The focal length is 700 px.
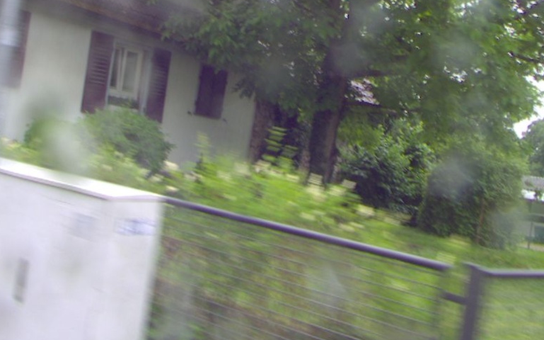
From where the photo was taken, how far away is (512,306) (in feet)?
27.8

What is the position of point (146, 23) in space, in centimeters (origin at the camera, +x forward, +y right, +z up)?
(1362, -251, 282)

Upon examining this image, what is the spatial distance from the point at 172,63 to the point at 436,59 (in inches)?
239

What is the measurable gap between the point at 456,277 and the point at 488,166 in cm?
804

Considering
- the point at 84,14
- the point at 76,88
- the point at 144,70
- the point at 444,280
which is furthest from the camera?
the point at 144,70

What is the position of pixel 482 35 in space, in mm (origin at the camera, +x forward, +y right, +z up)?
(9964, 2890, 1803)

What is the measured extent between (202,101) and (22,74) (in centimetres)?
490

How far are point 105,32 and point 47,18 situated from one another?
1.38 metres

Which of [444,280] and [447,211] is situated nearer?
[444,280]

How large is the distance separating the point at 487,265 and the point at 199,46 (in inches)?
258

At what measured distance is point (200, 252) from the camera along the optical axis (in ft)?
26.9

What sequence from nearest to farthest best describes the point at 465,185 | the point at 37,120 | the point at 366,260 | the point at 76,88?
the point at 366,260, the point at 37,120, the point at 76,88, the point at 465,185

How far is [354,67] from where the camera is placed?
13.2 metres

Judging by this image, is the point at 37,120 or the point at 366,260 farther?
the point at 37,120

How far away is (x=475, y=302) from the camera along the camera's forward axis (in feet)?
26.9

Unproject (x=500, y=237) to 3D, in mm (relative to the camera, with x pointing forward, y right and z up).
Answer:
(17676, 5459, -1550)

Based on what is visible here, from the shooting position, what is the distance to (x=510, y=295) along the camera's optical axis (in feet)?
30.6

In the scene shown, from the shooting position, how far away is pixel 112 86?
13.9 metres

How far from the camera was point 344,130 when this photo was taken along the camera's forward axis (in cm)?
1679

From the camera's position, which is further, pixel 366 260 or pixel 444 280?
pixel 366 260

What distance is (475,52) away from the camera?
9.77 metres

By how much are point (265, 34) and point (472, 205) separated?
24.5 ft

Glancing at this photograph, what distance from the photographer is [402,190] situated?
18.4 m
